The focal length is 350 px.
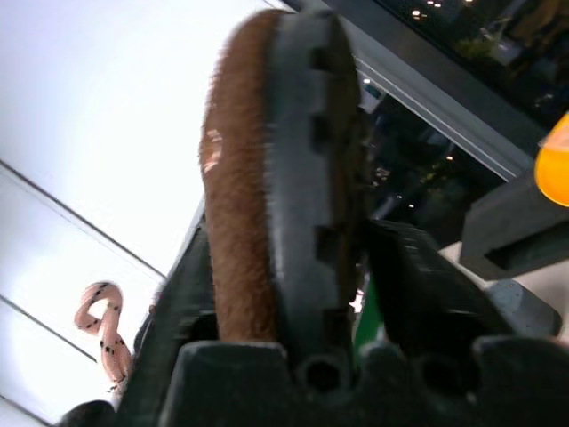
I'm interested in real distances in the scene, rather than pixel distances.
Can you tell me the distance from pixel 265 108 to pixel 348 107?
21 millimetres

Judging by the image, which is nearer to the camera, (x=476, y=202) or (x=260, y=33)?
(x=260, y=33)

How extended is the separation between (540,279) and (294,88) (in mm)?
529

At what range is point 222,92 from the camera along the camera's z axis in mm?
67

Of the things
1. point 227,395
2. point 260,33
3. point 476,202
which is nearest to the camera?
point 227,395

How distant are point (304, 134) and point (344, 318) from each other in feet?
0.109

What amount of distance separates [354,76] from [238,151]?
38mm

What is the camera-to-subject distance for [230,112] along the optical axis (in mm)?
65

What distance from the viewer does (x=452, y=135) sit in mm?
778

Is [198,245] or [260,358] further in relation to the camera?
[198,245]

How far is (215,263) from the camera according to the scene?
2.50 inches

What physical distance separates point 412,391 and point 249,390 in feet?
0.080

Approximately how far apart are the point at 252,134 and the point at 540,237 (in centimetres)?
52.8

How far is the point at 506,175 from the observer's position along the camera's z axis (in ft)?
2.532

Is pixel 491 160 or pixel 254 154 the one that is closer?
pixel 254 154

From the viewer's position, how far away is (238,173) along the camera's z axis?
63 millimetres

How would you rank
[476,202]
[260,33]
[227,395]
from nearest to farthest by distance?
[227,395]
[260,33]
[476,202]

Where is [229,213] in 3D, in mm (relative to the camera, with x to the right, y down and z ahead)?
(-9, 0, 62)

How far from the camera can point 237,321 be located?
0.204 ft

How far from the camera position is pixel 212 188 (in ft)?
0.211

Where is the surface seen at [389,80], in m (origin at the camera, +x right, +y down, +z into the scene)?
(0.238, -0.286, 0.761)

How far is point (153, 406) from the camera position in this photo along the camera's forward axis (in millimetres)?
60

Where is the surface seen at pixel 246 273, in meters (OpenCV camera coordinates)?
(-0.006, 0.011, 0.061)
